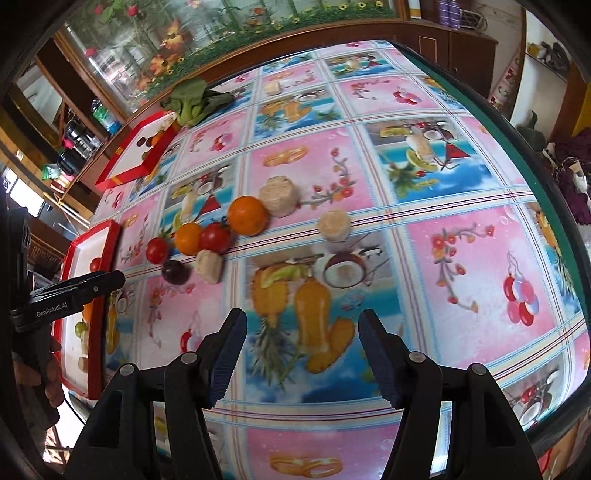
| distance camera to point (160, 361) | 18.2 cm |
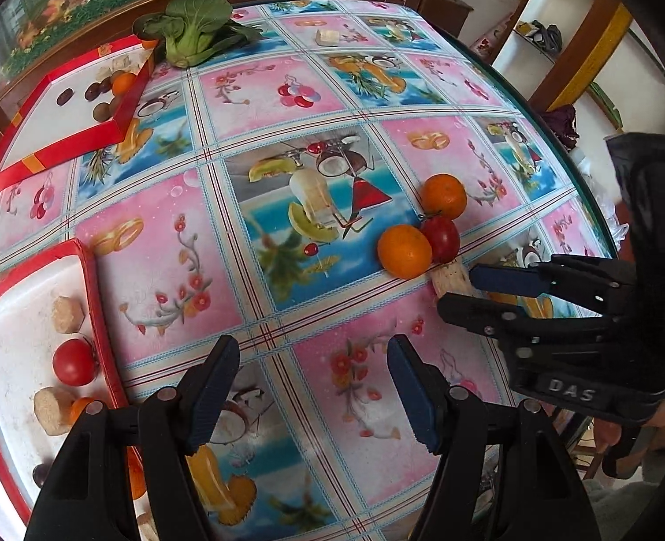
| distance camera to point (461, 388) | 7.9 cm |
